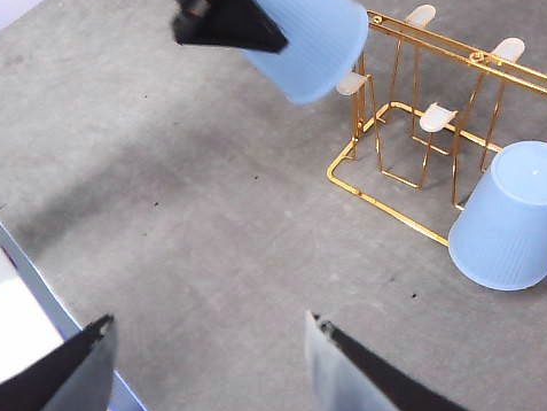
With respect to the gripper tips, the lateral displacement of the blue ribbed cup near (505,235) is 209 mm to the right.
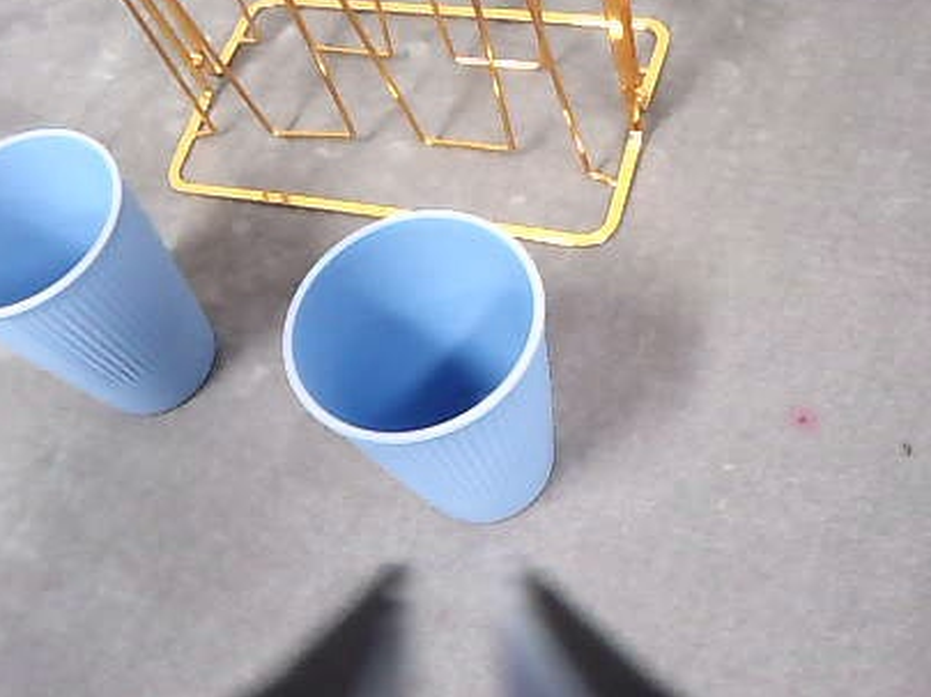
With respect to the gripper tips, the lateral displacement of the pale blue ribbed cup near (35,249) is 179 mm to the left.
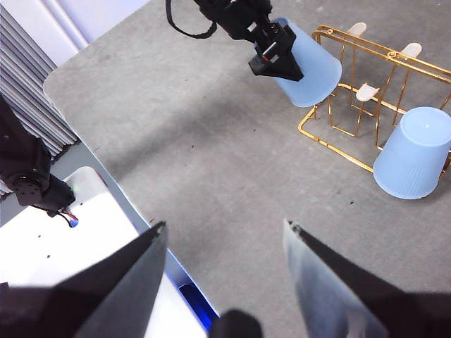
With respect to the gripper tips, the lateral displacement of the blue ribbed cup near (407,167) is 210 mm to the right.
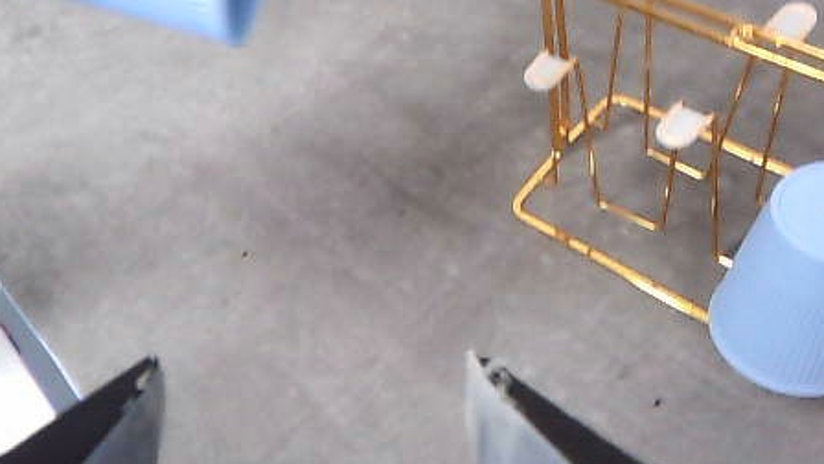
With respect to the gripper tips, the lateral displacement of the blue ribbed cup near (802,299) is 215 mm to the right.
